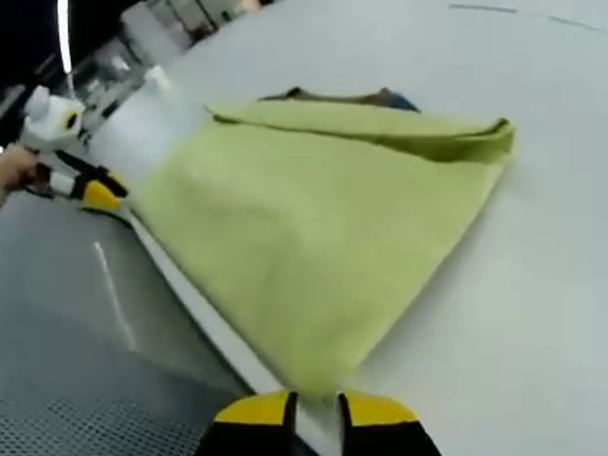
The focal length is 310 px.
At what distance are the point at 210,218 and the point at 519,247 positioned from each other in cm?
19.7

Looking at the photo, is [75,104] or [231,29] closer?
[75,104]

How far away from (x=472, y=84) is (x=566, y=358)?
8.70 inches

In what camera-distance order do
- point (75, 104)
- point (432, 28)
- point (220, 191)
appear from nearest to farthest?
point (220, 191) < point (75, 104) < point (432, 28)

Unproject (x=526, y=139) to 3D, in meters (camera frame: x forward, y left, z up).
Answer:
(0.155, -0.142, 0.062)

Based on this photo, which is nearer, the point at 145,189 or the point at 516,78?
the point at 516,78

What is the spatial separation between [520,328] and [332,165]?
0.495 feet

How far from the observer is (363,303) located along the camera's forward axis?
0.412ft

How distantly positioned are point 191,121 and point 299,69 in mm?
187

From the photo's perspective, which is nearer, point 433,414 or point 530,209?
point 433,414

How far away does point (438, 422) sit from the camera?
0.302ft

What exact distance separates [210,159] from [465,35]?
329 mm

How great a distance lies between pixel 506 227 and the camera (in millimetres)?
128

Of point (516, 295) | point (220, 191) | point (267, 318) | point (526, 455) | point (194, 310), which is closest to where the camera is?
point (526, 455)

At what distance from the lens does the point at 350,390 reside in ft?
0.384

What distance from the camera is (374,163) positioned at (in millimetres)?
187

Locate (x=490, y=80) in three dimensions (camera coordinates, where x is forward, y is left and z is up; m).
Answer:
(0.207, -0.156, 0.133)

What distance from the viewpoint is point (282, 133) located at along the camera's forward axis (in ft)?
0.876

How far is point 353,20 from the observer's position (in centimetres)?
46.8

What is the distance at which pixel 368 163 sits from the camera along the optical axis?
0.623 feet

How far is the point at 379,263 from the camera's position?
13.5 cm

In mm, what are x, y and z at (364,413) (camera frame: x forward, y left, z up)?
(82, -19, -57)

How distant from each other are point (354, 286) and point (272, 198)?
0.092m
